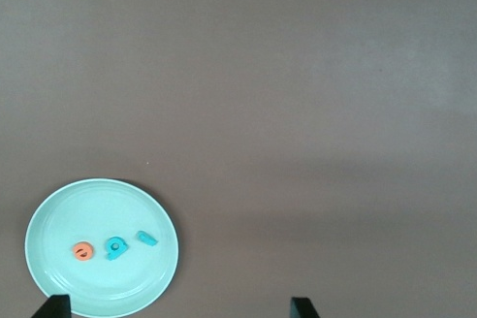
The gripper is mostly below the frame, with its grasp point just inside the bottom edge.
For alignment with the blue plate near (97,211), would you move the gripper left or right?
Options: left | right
left

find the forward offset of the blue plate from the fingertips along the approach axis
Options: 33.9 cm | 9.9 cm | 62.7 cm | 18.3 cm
33.9 cm

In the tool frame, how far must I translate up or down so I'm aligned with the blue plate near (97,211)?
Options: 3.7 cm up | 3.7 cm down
3.7 cm down

